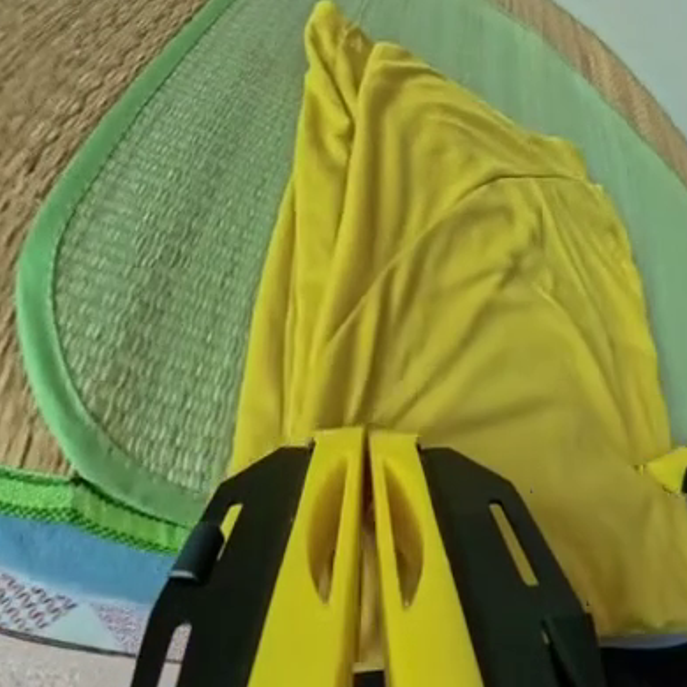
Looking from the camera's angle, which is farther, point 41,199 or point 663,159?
point 663,159

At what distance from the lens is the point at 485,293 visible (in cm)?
31.8

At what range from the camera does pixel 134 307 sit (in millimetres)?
213

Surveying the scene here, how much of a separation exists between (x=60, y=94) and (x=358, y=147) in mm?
180

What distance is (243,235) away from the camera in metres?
0.26

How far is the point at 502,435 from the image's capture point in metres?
0.28

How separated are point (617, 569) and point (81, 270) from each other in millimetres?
352

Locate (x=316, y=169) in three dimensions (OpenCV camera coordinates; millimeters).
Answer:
(-16, -102, 286)

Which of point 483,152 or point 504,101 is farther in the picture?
point 504,101

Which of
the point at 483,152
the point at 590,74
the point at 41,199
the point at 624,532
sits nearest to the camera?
the point at 41,199

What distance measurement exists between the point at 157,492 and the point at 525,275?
0.29 m

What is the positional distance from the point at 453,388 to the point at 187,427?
0.476ft

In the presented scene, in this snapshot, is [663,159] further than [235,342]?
Yes

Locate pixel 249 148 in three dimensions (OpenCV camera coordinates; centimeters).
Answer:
(-5.8, -12.1, 29.6)

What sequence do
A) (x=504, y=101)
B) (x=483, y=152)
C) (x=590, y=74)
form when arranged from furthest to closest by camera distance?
(x=590, y=74) → (x=504, y=101) → (x=483, y=152)

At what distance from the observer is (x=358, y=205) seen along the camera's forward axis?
27.8cm

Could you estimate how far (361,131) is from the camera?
1.006 feet

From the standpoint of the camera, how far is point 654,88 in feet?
3.23

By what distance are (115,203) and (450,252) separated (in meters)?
0.20

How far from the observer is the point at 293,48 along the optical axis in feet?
1.20

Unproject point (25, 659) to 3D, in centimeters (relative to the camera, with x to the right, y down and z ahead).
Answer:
(-49.3, 44.1, 55.0)

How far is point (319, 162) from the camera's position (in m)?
0.29

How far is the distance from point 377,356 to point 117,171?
0.17 metres
